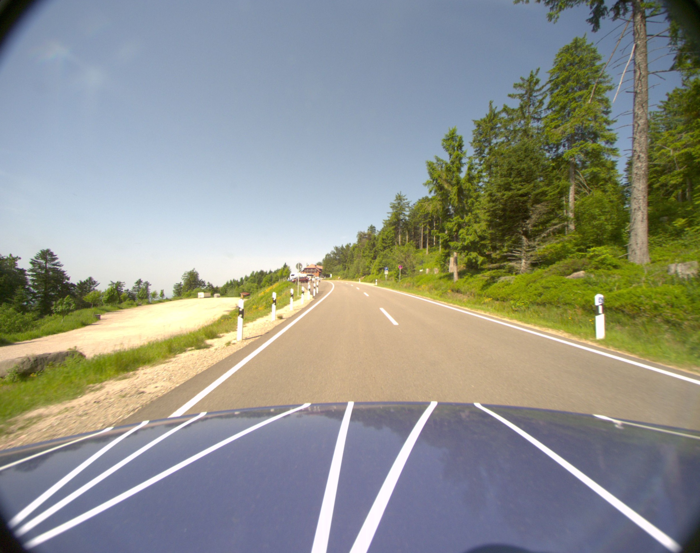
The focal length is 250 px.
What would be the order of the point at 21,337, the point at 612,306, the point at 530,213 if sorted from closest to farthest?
the point at 612,306
the point at 530,213
the point at 21,337

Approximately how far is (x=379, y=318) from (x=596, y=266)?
8325 mm

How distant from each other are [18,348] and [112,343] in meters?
6.05

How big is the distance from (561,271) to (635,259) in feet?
10.9

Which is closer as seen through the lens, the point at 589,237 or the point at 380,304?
the point at 380,304

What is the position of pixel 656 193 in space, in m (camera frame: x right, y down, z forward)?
(61.69, -17.32, 49.71)

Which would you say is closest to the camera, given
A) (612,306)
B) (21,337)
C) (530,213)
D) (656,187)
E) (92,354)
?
(612,306)

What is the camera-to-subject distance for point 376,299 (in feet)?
58.3

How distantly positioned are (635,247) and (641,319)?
241 inches

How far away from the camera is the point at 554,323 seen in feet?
28.0

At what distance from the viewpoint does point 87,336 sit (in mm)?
26219

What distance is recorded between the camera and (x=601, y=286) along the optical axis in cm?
822

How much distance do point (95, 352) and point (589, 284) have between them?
28792mm

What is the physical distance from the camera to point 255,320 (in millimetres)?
10317

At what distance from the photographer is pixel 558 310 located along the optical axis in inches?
347

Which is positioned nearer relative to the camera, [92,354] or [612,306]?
[612,306]

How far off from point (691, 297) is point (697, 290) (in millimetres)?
561

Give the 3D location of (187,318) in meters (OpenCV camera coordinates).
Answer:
(-28.92, 6.85, 43.33)

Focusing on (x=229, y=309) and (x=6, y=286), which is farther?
(x=6, y=286)

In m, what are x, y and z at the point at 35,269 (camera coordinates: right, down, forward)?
(-97.00, -2.88, 75.45)

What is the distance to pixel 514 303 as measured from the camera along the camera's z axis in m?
11.3

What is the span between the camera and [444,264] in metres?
26.8

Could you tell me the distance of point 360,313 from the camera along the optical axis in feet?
35.6
